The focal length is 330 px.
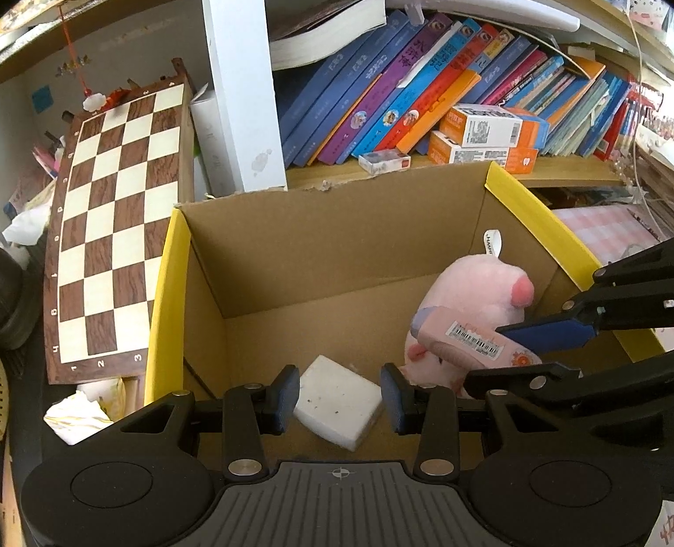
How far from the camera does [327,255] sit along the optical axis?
24.7 centimetres

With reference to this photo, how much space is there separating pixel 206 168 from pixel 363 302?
0.739 feet

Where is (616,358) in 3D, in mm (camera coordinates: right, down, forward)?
(160, 46, 131)

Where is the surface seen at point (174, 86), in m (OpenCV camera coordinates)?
(-0.162, -0.190, 0.260)

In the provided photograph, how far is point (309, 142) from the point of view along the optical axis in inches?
13.88

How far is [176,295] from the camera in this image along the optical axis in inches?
6.02

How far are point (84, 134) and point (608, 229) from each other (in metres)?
0.68

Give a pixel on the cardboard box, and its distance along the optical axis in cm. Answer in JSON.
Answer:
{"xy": [342, 236], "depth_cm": 23.8}

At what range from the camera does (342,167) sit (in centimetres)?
37.0

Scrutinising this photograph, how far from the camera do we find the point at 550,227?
0.18 m

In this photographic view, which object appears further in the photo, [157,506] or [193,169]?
[193,169]

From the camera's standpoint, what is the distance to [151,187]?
22.8 cm

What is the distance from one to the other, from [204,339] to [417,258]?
0.18 meters

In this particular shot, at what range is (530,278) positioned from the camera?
0.20 meters

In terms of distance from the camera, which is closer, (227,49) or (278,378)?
(278,378)

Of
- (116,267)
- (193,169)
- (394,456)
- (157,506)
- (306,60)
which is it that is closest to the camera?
(157,506)

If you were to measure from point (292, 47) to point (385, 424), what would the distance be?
0.31 meters

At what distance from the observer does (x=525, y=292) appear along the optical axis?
182 mm
